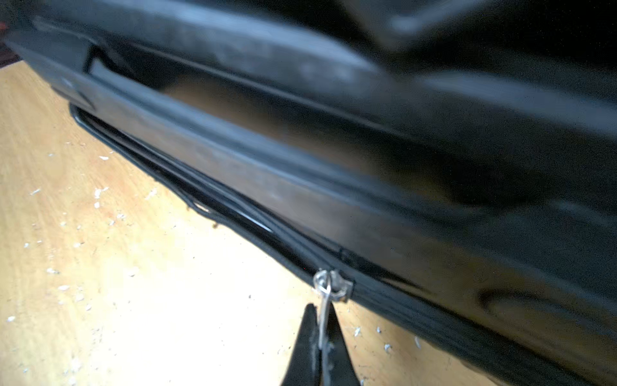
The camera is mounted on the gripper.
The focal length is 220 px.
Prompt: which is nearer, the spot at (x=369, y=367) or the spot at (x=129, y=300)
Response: The spot at (x=369, y=367)

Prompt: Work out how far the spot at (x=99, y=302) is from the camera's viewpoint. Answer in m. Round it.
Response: Approx. 0.18 metres

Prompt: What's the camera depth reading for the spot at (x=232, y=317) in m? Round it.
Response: Approx. 0.17 metres

